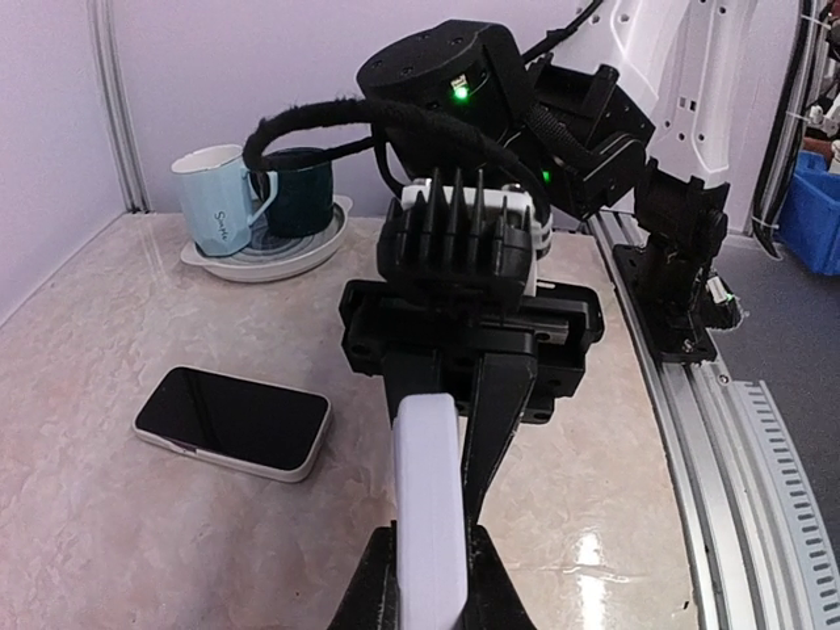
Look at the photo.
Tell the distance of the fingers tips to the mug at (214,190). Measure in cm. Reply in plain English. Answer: The separation between the fingertips and the mug at (214,190) measures 43.6 cm.
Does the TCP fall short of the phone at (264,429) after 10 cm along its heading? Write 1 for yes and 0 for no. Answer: 1
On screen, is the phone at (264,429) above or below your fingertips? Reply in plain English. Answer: The phone at (264,429) appears above the fingertips in the image.
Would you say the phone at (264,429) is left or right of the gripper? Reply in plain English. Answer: To bring the tool in line with the phone at (264,429), nudge it left.
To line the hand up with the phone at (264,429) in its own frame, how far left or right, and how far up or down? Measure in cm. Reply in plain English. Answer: In the tool frame, pointing the fingers straight at the phone at (264,429) calls for a shift of 11.0 cm to the left and 11.9 cm down.
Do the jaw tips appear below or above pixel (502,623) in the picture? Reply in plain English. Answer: In the picture, the jaw tips are above pixel (502,623).
